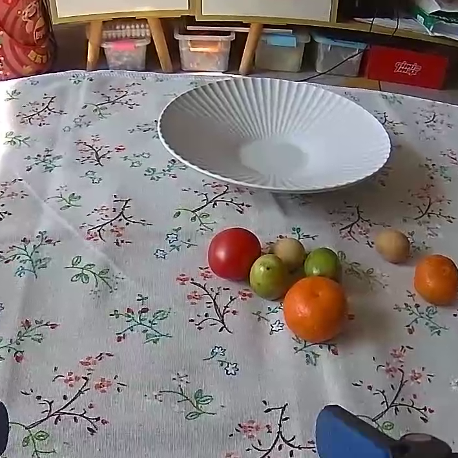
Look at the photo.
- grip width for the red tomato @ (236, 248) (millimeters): 32
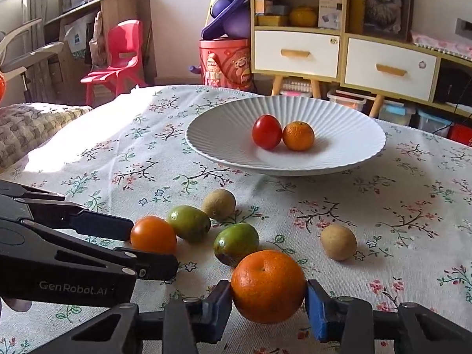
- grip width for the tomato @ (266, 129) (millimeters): 34
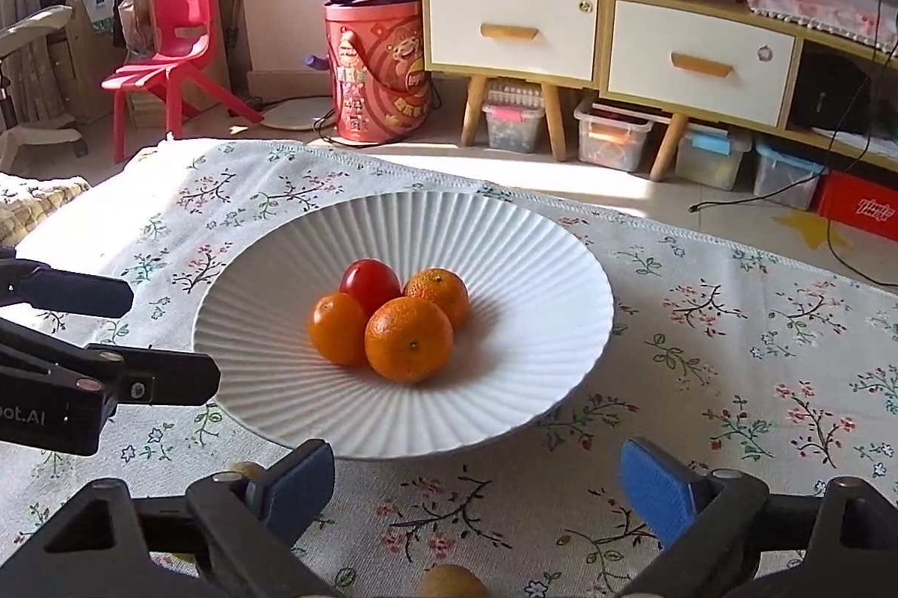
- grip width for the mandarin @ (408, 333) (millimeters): 41
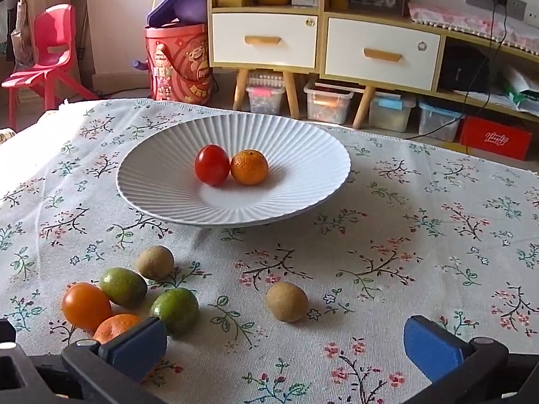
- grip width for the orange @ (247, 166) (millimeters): 35
